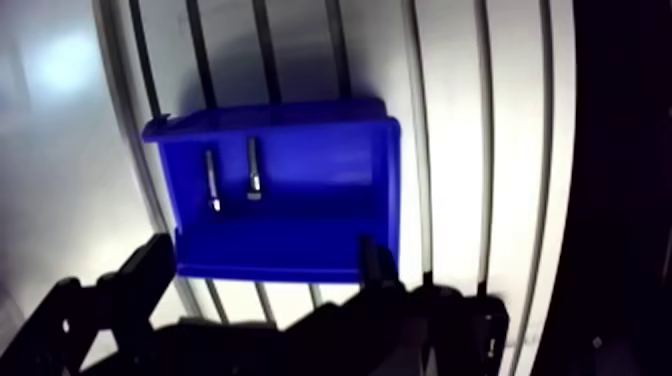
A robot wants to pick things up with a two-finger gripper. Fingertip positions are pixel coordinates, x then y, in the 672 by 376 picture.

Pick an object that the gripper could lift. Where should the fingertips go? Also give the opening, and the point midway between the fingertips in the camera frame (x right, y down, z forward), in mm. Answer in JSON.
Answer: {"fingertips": [[273, 141], [290, 93]], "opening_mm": 32, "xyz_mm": [-30, -48, 224]}

